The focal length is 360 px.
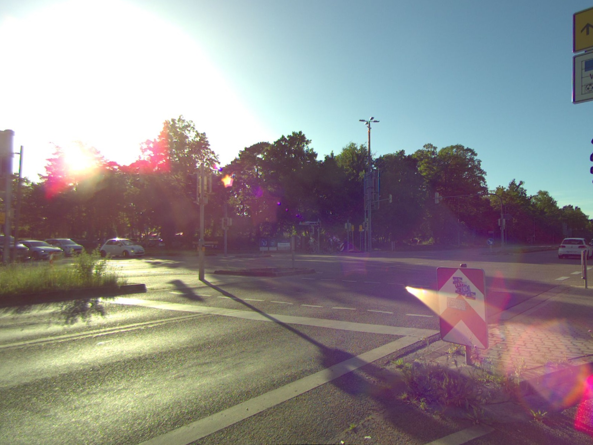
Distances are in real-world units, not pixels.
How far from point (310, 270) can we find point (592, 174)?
884 cm

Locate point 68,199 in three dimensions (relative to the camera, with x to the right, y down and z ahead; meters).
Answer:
(-42.45, -4.06, 70.81)

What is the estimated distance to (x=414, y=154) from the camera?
217ft

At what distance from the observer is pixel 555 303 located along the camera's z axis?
23.6 ft

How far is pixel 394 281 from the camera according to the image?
34.3 feet

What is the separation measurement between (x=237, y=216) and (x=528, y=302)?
43.7 metres

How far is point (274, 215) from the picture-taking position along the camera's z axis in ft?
173

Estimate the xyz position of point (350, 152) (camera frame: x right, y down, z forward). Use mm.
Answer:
(9764, -12223, 65617)

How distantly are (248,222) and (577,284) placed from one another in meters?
41.4

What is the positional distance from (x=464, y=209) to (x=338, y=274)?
67.0m

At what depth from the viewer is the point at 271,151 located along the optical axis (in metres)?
62.3

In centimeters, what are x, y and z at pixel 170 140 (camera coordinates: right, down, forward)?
(-1597, -1004, 4764)

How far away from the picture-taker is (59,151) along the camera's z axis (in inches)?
2969

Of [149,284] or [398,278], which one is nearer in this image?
[149,284]

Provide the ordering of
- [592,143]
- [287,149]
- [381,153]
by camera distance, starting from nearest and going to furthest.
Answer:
1. [592,143]
2. [287,149]
3. [381,153]

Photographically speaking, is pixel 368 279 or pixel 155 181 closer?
pixel 368 279

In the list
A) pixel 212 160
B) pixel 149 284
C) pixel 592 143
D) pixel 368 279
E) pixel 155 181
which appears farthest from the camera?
pixel 212 160

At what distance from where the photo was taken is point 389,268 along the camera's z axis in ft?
47.2

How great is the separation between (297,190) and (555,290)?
46.8 metres

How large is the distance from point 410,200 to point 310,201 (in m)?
19.5

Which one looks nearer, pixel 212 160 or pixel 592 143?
pixel 592 143

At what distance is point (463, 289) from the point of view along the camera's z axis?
9116 mm

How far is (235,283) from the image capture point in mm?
10094
